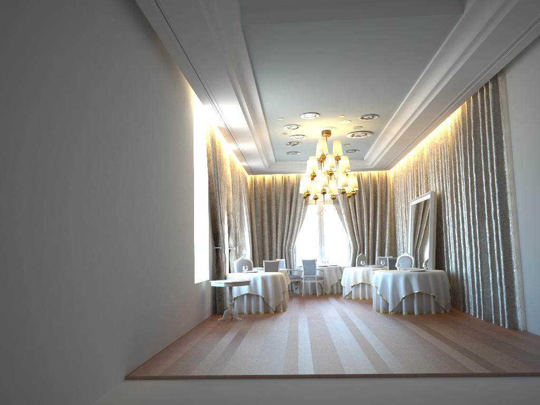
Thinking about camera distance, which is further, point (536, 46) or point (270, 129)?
point (270, 129)

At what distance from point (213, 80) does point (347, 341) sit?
4.50 metres

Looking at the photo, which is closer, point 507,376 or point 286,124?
point 507,376

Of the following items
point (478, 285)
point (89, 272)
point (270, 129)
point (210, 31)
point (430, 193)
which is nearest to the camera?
point (89, 272)

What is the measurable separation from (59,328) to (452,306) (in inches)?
347

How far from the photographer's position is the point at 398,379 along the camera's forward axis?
479 centimetres

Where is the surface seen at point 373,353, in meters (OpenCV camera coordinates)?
(1.30, 1.90, 5.91)

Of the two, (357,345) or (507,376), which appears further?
(357,345)

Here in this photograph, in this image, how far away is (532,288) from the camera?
698 cm

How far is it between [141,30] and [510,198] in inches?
241

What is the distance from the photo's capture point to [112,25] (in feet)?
16.4

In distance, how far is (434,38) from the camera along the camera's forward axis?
6763 millimetres

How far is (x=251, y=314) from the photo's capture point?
10.0m

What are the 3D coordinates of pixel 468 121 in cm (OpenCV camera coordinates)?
(385, -157, 907)

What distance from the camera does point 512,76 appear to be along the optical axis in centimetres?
742

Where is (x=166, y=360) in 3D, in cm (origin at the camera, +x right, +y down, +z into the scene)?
(-127, 195, 574)

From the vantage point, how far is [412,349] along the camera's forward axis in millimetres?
6071

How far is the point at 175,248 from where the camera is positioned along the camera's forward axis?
7304 mm

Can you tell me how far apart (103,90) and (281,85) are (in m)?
4.37

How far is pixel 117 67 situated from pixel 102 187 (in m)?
1.42

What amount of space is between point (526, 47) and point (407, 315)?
17.1 feet

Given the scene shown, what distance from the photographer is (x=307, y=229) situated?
75.8 ft

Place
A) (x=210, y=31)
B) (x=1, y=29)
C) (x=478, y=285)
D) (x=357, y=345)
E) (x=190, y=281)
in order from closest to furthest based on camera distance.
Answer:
(x=1, y=29)
(x=210, y=31)
(x=357, y=345)
(x=190, y=281)
(x=478, y=285)
